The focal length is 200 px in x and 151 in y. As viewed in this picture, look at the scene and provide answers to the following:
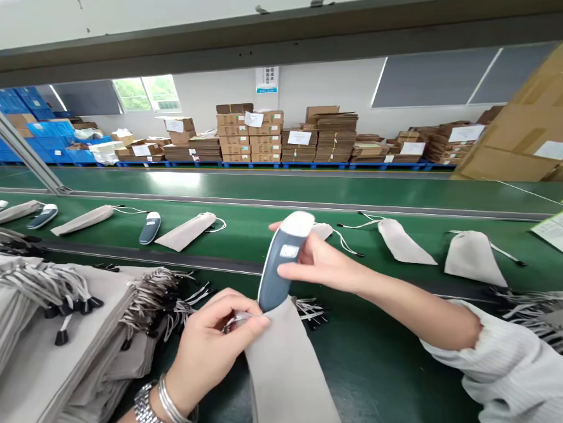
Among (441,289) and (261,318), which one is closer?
(261,318)

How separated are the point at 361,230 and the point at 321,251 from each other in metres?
0.38

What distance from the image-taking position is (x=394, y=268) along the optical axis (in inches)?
17.84

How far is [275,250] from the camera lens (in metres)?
0.23

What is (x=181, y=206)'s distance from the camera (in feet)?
2.13

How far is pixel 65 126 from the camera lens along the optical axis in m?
3.53

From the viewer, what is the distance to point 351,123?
3.04 meters

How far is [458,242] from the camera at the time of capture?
1.708 feet

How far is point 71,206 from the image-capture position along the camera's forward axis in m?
0.71

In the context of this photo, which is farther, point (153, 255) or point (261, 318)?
point (153, 255)

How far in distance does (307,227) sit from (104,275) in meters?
0.25

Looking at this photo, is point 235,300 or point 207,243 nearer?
point 235,300

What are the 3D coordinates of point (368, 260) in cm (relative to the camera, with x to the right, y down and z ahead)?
(18.9, 14.4, 46.8)

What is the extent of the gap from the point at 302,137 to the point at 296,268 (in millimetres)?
3488

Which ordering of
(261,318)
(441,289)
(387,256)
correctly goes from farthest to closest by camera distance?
1. (387,256)
2. (441,289)
3. (261,318)

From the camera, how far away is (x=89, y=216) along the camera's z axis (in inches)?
21.13

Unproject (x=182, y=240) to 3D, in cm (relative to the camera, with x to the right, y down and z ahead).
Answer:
(-24.6, 9.4, 46.6)

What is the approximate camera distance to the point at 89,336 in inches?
6.52

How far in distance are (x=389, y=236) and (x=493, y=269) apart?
0.589 feet

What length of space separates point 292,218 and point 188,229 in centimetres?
36.1

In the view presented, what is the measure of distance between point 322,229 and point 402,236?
0.19 meters

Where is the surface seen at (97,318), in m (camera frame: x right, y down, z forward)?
(-0.194, 0.149, 0.178)

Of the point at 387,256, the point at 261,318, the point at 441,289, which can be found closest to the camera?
the point at 261,318
